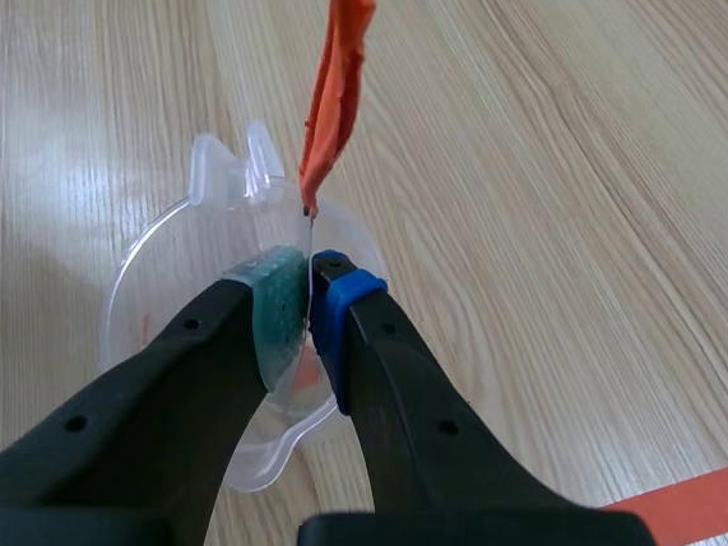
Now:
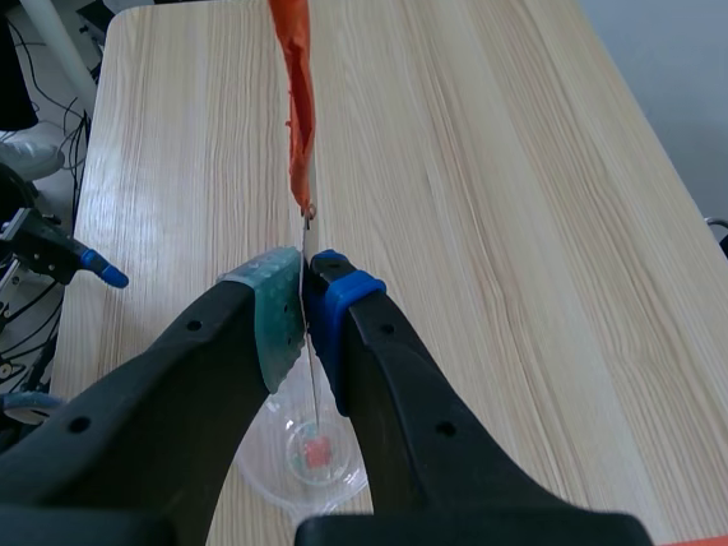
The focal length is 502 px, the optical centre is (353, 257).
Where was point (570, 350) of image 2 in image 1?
[661, 148]
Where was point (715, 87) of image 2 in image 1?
out of view
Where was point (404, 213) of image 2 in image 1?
[376, 26]
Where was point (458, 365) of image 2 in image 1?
[491, 203]
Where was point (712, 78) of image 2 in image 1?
out of view
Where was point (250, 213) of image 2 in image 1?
[164, 74]
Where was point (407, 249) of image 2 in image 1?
[388, 68]
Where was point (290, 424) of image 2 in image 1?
hidden
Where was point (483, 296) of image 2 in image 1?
[511, 104]
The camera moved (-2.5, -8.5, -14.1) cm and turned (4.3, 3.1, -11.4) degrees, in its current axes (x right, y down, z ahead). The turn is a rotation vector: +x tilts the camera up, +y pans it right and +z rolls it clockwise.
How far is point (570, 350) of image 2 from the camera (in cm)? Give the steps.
In image 1: (661, 148)
Lens distortion: small
With the camera's turn undone = (661, 148) rotated by (-4.3, -3.1, 11.4) degrees = (633, 247)
Parallax in y = 247 - 350 = -103 px
Pixels from centre = 247 - 257 = -10 px
Depth = (focal length * move down - pixels from centre * move ahead) / parallax = (502 * (-8.5) - (-10) * (-14.1)) / (-103) = (-4267 - 141) / (-103) = -4408 / (-103) = 42.8 cm
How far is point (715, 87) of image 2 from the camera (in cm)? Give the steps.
In image 1: out of view, so can't triangulate
Depth by eye ≈ 80.3 cm
